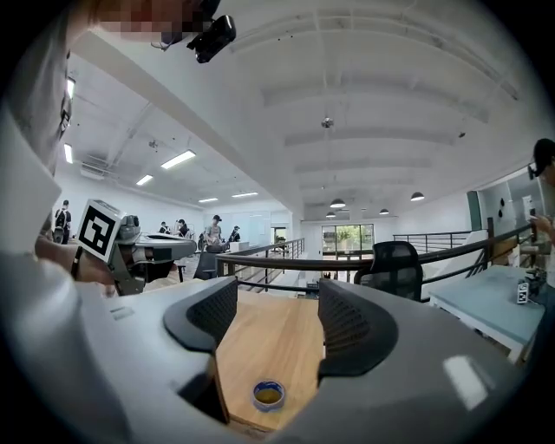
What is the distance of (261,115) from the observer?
6.706 feet

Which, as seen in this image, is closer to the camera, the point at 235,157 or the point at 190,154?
the point at 235,157

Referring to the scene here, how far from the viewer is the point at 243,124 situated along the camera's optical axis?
1527 millimetres

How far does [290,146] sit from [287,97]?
148.6 cm

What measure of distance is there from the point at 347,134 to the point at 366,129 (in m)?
0.501

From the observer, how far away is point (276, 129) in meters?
2.775

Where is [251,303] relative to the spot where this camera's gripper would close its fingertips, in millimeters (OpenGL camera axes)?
(-170, -524, -692)

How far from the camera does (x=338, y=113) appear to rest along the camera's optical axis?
2.193 metres

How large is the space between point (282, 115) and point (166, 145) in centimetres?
324.8

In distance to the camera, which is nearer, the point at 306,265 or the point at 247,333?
the point at 247,333

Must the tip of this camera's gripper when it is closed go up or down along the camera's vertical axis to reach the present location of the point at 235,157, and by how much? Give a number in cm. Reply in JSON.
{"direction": "up", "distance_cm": 84.5}

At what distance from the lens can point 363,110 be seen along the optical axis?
1986 mm

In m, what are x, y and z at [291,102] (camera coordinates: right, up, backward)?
(0.264, 2.203, -2.009)

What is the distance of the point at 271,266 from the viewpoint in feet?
3.461

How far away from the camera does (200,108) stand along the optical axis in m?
0.850

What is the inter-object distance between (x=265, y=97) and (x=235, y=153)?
1.528 metres

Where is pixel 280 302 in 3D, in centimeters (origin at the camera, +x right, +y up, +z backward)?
(1.8, -58.0, -82.1)

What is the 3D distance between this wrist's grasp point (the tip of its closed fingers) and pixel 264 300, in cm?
90.8

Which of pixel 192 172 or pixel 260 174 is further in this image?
pixel 192 172

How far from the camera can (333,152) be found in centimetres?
352.3

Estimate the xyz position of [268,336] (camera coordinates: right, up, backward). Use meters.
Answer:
(-0.043, -0.537, -0.482)

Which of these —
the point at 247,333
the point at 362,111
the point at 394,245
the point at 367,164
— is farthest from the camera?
the point at 367,164

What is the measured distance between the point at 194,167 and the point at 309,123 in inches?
155.73

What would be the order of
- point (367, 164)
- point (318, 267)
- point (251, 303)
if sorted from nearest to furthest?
point (251, 303), point (318, 267), point (367, 164)

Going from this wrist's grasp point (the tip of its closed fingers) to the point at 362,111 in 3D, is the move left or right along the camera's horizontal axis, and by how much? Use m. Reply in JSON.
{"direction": "right", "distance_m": 1.796}

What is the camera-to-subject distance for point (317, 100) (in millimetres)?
1908

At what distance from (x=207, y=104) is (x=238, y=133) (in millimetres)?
557
